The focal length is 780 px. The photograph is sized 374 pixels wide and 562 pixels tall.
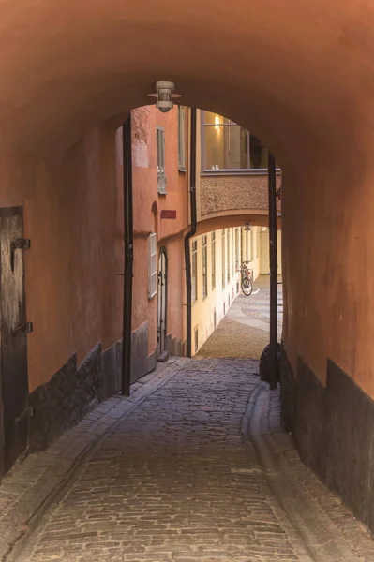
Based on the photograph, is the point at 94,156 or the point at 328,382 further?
the point at 94,156

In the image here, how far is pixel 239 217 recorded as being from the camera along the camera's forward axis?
60.0 ft

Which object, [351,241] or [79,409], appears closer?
[351,241]

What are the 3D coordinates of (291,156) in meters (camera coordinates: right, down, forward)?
(1.07, -1.26, 7.95)

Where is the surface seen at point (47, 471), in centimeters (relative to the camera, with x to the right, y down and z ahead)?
(-122, 166, 682)

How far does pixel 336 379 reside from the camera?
19.9 ft

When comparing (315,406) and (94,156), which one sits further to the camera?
(94,156)

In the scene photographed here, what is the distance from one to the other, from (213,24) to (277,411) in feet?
20.8

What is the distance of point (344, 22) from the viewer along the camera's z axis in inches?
155

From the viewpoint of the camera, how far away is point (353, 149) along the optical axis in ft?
17.5

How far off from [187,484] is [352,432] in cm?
178

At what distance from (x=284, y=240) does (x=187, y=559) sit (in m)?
5.30

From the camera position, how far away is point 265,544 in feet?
16.9

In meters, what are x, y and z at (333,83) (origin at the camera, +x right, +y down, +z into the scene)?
(0.90, -1.21, 4.80)

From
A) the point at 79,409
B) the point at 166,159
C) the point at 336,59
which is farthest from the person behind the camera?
the point at 166,159

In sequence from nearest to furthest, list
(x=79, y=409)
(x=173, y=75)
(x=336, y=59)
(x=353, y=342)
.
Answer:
(x=336, y=59) → (x=353, y=342) → (x=173, y=75) → (x=79, y=409)

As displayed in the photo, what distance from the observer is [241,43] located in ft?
16.1

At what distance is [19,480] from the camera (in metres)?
6.40

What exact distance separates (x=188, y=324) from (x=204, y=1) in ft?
47.6

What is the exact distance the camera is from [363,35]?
12.9ft

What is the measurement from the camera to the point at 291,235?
8.84 metres

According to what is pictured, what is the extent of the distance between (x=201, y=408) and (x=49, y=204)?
12.7 ft

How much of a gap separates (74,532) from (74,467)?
71.3 inches
